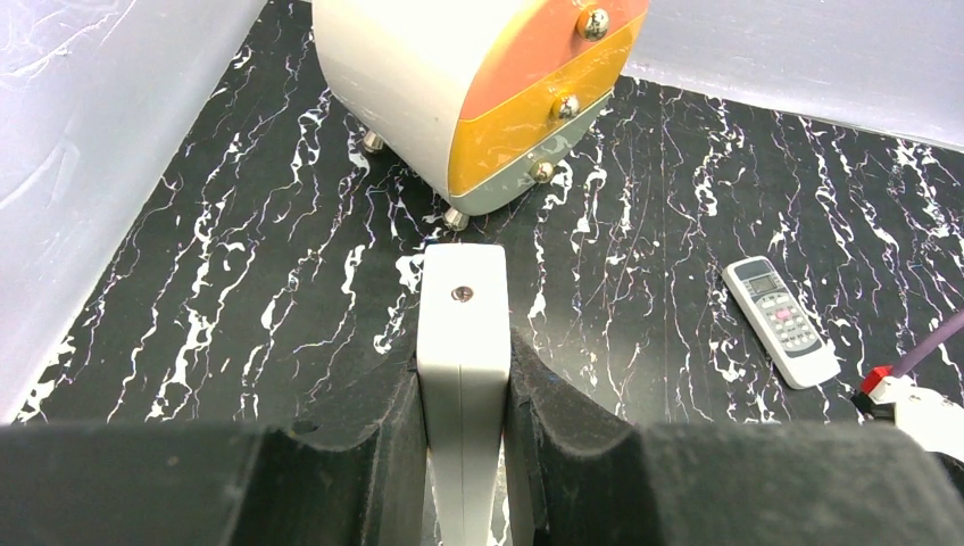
- The remote at 805,358, length end to end? Answer in a sentence.
- The estimate for the length of the remote at 805,358 is 13.4 cm.
- Give me the depth of the remote at 805,358. Answer in a sentence.
- The estimated depth of the remote at 805,358 from the camera is 45.8 cm.
